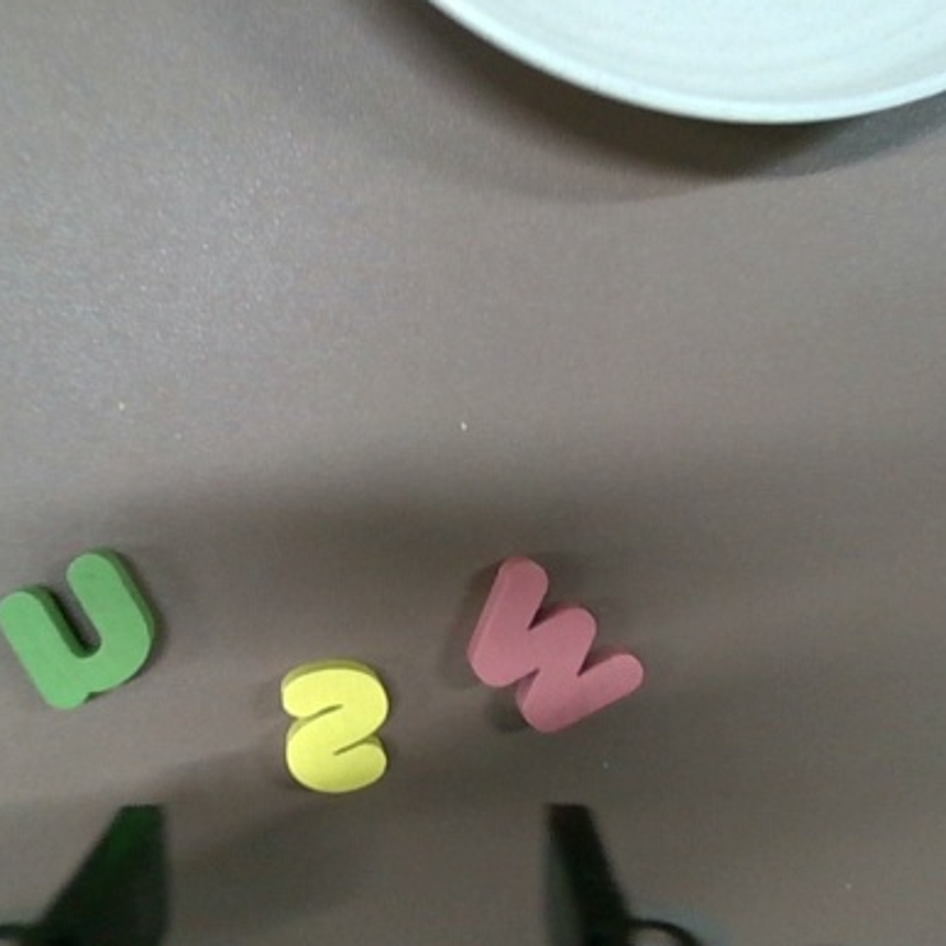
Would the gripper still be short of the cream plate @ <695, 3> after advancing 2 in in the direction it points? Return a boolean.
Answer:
False
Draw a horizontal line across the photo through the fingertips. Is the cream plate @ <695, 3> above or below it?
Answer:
Above.
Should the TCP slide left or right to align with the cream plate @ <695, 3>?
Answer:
Right.
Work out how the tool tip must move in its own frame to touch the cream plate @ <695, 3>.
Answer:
2.5 in right; 6.0 in up; 1.1 in forward.
